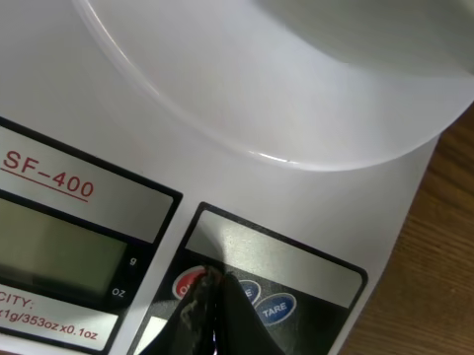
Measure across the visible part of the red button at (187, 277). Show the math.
Real size ≈ 1.1 cm
Endpoints: (174, 294), (198, 266)
Size in pixels = √((198 − 174)² + (294 − 266)²) = 37 px
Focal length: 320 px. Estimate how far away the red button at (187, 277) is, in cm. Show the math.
Depth = focal length × real size / size in pixels = 320 × 1.1 / 37 = 9.5 cm
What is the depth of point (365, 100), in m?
0.088
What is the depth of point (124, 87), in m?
0.085
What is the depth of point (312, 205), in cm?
10.4
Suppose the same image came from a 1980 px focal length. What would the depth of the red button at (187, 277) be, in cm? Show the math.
Depth = focal length × real size / size in pixels = 1980 × 1.1 / 37 = 58.9 cm
